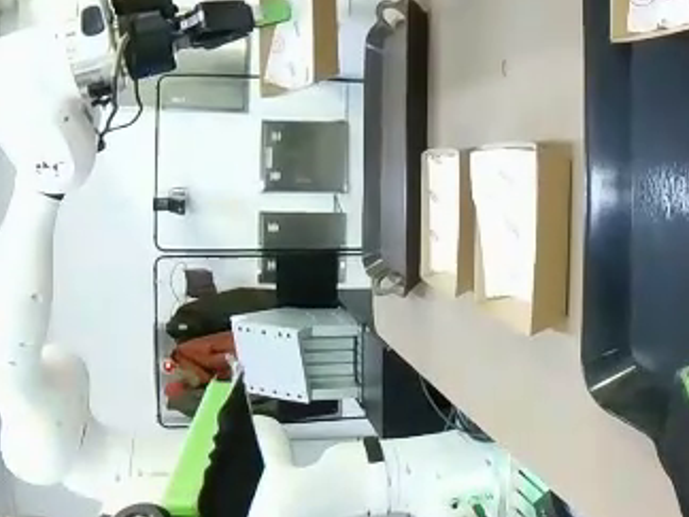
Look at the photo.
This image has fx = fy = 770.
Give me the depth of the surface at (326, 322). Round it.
roughly 227 centimeters
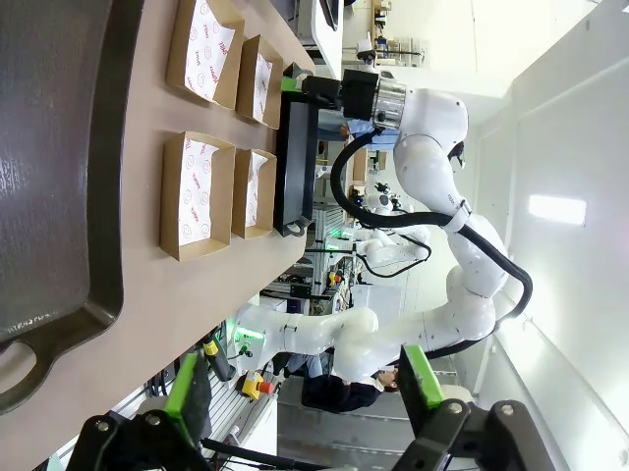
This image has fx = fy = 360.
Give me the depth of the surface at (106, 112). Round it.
roughly 25 centimeters
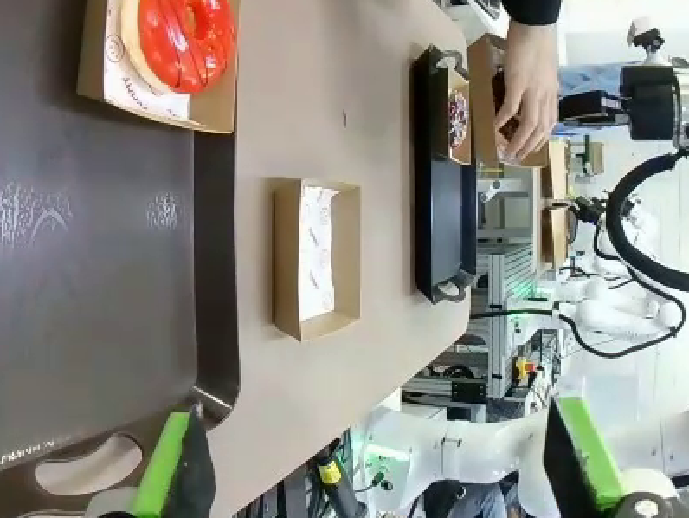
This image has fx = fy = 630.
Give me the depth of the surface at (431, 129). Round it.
roughly 90 centimeters
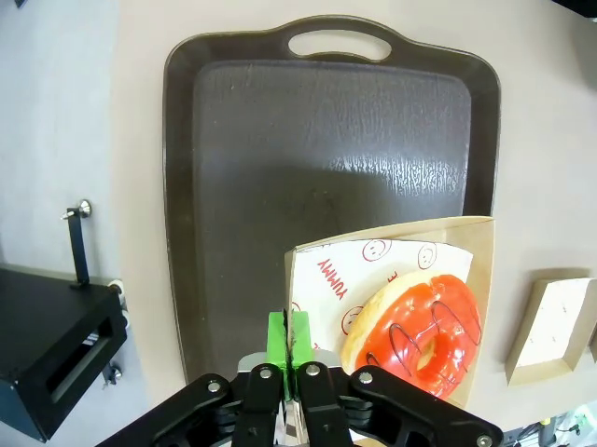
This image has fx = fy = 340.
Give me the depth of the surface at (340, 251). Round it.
roughly 15 centimeters
